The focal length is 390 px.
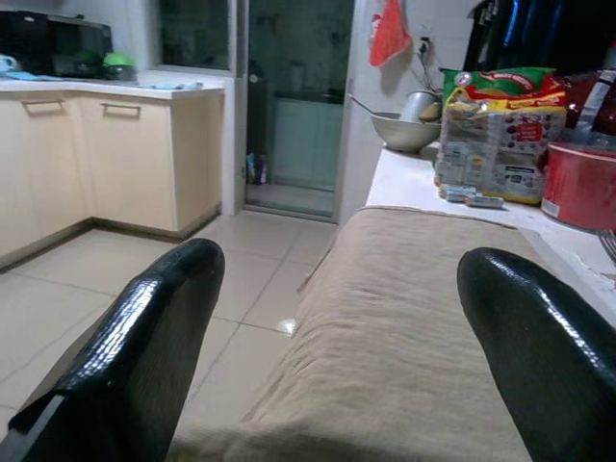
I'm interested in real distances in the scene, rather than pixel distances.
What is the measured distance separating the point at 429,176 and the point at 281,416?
0.510 metres

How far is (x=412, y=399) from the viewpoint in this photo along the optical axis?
18.1cm

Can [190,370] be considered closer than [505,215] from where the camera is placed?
Yes

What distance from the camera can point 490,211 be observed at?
1.591 feet

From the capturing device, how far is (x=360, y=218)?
414mm

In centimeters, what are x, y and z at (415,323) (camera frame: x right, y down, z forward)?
(6.3, 5.7, 23.7)

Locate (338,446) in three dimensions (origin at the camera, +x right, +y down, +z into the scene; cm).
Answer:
(1.1, 8.9, 16.0)

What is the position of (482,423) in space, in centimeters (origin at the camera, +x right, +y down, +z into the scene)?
(7.6, 8.6, 17.2)

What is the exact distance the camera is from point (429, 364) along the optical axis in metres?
0.205

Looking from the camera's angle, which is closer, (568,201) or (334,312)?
(334,312)

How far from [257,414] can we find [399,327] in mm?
95

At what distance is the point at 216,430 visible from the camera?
0.185m

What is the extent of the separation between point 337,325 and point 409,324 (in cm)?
4.5

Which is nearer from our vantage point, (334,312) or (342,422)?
(342,422)

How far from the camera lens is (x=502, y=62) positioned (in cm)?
62.1

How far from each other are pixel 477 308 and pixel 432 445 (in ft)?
0.315

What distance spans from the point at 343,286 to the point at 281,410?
111mm

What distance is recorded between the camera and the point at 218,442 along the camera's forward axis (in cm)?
18.0

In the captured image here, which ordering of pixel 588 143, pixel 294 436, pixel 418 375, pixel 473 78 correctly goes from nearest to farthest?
pixel 294 436, pixel 418 375, pixel 588 143, pixel 473 78

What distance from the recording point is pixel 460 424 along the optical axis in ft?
0.561

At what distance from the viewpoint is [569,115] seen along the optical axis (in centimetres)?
53.0

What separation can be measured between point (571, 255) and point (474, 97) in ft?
0.887

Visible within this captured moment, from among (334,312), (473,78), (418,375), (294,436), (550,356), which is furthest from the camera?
(473,78)
